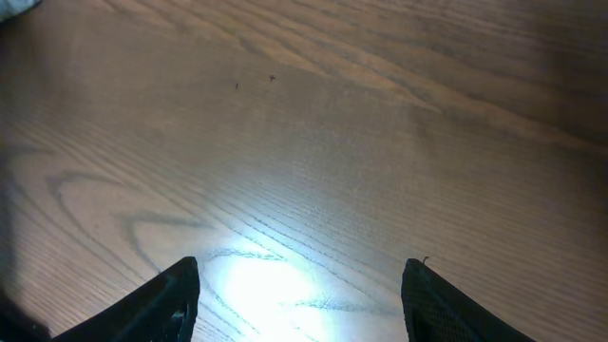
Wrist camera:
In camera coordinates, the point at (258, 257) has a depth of 30.2 centimeters.
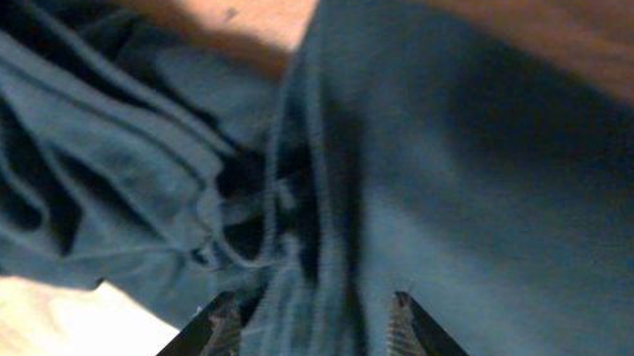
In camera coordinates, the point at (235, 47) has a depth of 18.4 centimeters.
